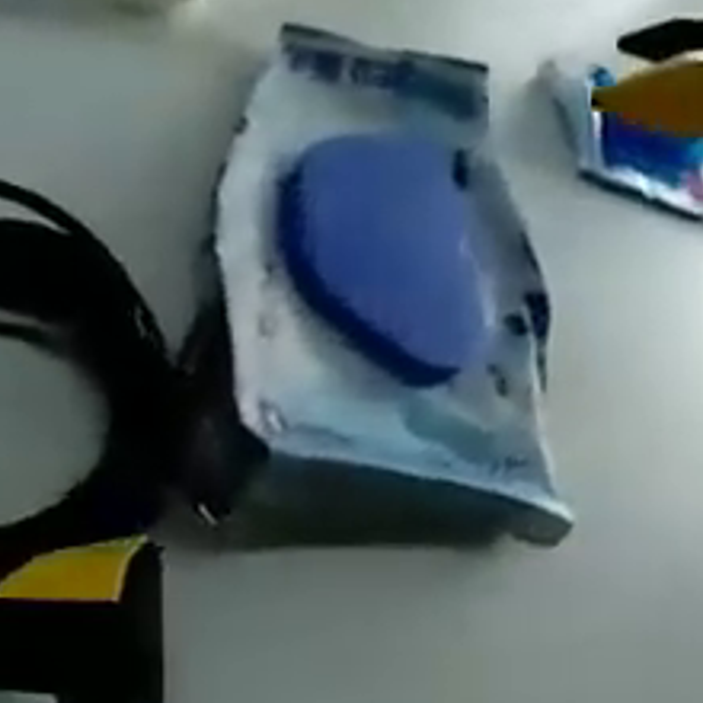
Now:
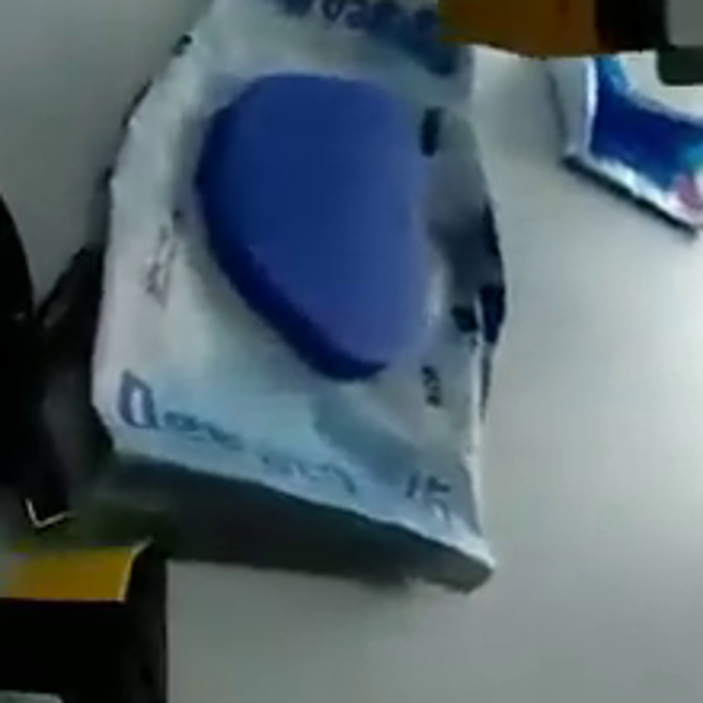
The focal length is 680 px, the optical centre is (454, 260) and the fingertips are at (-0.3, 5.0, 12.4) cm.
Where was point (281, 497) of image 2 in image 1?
[398, 477]
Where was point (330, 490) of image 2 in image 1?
[433, 470]
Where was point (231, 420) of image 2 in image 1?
[345, 425]
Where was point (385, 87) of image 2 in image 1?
[418, 137]
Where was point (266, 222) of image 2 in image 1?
[342, 265]
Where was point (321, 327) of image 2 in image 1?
[400, 344]
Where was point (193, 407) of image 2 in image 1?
[315, 418]
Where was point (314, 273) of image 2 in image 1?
[388, 301]
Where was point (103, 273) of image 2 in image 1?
[227, 322]
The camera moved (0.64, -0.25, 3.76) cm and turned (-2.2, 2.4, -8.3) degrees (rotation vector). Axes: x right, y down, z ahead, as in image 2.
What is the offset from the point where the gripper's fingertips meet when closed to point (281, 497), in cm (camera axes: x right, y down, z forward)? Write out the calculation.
Same point in image 1: (398, 477)
Lens distortion: too large to triangulate
Depth by eye: about 12.6 cm
Right of the camera: about -3.4 cm
Down from the camera: about 4.7 cm
From the fingertips = (right, down, depth) - fingertips = (-3.4, 4.7, 12.6) - (-0.3, 5.0, 12.4) = (-3.1, -0.3, 0.2) cm
Between the fingers? maybe
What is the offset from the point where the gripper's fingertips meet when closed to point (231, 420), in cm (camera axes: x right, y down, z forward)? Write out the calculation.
Same point in image 1: (345, 425)
Lens distortion: too large to triangulate
Depth by eye: about 14.0 cm
Right of the camera: about -4.9 cm
Down from the camera: about 3.5 cm
From the fingertips = (right, down, depth) - fingertips = (-4.9, 3.5, 14.0) - (-0.3, 5.0, 12.4) = (-4.6, -1.5, 1.6) cm
Between the fingers? no
